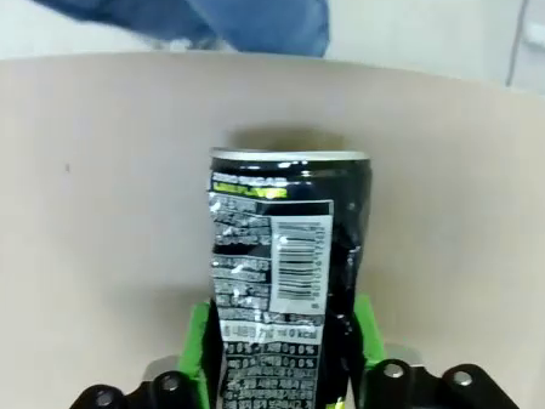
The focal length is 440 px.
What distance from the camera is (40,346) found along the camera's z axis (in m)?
0.179

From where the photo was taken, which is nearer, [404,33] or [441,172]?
[441,172]

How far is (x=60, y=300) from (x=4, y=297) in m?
0.032

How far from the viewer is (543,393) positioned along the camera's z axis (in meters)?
0.174

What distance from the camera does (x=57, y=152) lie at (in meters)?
0.166

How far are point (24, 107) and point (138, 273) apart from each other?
8.6cm

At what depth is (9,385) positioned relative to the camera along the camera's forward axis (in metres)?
0.184

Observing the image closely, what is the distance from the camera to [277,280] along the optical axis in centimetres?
12.0

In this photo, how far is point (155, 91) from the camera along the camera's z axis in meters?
0.161

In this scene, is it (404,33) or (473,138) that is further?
(404,33)

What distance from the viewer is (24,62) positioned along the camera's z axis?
0.529ft

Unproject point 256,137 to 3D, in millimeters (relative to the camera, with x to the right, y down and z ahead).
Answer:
(-6, -25, 163)

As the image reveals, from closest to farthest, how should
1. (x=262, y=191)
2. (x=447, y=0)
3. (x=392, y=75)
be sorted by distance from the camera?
(x=262, y=191), (x=392, y=75), (x=447, y=0)

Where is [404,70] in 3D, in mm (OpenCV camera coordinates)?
(50, -51, 158)

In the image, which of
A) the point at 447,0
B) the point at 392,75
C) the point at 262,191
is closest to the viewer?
the point at 262,191

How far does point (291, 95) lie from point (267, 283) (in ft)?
0.244

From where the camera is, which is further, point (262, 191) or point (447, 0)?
point (447, 0)

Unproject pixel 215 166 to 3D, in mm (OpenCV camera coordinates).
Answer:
(-15, -10, 118)

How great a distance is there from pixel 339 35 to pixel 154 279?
83.5 cm

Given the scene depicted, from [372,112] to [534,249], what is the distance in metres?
0.091

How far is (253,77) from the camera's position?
0.524 ft

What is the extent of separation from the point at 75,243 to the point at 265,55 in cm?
10.7

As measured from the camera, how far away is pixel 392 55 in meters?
0.889
